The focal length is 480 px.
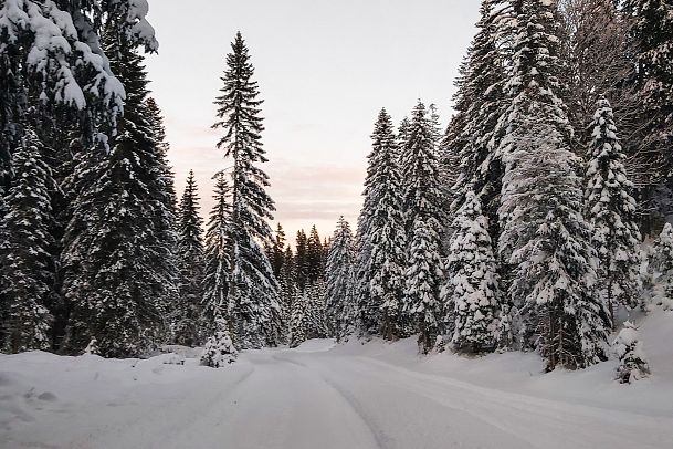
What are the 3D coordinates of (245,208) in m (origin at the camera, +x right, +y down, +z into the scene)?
(-5.75, -1.02, 30.12)

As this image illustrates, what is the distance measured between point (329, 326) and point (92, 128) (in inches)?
2891

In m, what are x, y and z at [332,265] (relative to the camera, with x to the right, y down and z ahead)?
(-0.54, 5.02, 57.59)

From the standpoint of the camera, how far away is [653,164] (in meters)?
24.2

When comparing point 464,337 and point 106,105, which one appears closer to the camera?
point 106,105

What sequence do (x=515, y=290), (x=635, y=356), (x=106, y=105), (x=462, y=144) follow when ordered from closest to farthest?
(x=106, y=105)
(x=635, y=356)
(x=515, y=290)
(x=462, y=144)

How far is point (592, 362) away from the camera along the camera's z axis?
1614cm

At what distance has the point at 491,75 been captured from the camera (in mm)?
26219

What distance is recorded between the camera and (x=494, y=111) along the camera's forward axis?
80.2 feet

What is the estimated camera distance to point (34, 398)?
9078 millimetres

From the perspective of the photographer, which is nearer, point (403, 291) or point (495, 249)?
point (495, 249)

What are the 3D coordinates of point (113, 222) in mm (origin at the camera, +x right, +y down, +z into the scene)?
(-9991, -74, 21266)

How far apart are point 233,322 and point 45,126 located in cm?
2306

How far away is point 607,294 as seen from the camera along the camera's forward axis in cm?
1938

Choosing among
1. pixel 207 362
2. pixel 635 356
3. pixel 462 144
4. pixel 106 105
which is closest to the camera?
pixel 106 105

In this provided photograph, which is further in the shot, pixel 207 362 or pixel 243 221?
pixel 243 221

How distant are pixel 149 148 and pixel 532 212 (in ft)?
58.9

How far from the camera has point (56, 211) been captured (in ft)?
88.2

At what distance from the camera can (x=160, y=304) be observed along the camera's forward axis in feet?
87.0

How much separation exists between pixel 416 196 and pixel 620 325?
15572 mm

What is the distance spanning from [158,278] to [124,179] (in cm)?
505

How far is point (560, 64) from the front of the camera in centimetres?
2281

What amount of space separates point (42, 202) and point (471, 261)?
21894 millimetres
